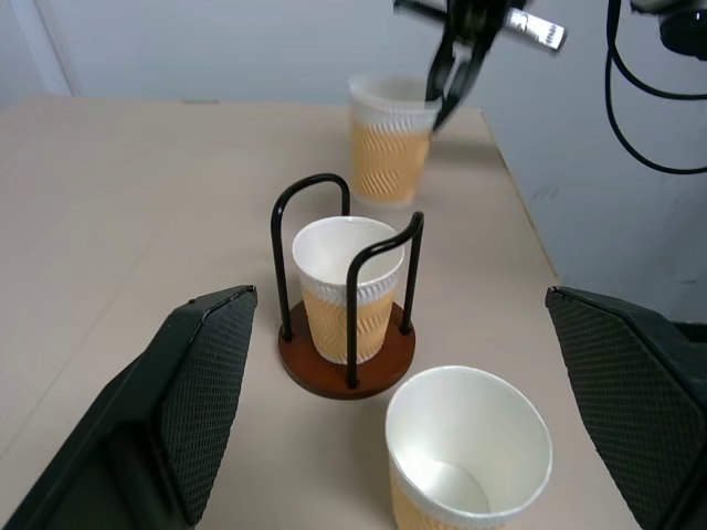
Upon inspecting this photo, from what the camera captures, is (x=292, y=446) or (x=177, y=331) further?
(x=292, y=446)

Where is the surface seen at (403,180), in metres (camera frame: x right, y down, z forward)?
(0.045, -0.077, 0.390)

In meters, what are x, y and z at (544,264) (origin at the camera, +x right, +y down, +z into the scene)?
(0.180, -0.002, 0.409)

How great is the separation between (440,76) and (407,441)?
290 millimetres

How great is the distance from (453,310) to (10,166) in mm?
571

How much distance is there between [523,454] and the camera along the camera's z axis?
0.21m

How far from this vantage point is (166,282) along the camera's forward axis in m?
0.38

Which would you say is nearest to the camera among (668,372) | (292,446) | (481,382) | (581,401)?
(668,372)

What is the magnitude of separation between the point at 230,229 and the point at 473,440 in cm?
30.7

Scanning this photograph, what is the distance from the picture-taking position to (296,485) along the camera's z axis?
25.7 centimetres

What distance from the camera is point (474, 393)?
0.730 feet

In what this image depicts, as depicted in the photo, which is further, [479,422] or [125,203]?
[125,203]

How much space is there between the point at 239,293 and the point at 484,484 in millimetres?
226

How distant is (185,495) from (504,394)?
0.18 m

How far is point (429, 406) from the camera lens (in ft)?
0.75

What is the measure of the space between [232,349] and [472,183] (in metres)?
0.47

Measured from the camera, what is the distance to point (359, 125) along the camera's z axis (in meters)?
0.36

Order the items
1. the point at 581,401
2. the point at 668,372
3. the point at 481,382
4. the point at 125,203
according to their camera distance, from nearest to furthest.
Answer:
the point at 668,372 → the point at 581,401 → the point at 481,382 → the point at 125,203

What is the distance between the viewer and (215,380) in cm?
7.7

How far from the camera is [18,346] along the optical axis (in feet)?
1.08

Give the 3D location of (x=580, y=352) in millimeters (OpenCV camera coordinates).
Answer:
(47, 18, 89)

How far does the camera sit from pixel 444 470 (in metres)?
0.26
